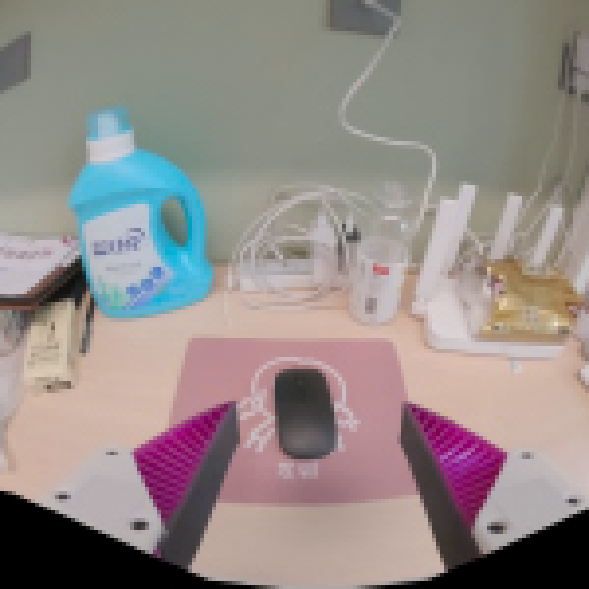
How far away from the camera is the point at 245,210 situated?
49.9 cm

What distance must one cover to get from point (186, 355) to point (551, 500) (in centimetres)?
40.2

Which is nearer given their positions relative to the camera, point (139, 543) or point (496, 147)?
point (139, 543)

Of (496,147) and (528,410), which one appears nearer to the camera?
(528,410)

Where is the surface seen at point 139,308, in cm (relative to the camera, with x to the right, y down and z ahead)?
(-21.5, 2.0, 44.1)

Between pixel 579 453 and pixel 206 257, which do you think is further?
pixel 206 257

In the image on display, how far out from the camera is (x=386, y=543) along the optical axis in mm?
235

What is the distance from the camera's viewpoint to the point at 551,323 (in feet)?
1.159

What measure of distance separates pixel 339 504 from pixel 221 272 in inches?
15.15

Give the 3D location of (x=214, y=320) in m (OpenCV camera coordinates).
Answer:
(-0.109, 0.035, 0.457)

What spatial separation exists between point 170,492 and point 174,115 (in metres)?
0.456

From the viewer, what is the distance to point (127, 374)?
1.239 feet

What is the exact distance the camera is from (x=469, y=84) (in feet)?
1.206

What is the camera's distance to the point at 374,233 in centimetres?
38.2

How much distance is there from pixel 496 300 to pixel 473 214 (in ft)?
0.648

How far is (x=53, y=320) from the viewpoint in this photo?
0.392m

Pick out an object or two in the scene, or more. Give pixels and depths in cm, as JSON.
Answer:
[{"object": "blue detergent bottle", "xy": [127, 221], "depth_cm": 36.6}, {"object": "wall socket", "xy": [367, 5], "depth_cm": 29.7}, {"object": "beige desk", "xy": [115, 386], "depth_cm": 36.2}, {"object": "dark grey mouse", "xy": [308, 418], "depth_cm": 32.1}, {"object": "white router", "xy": [449, 331], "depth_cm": 39.8}]

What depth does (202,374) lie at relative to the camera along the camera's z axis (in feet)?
1.260
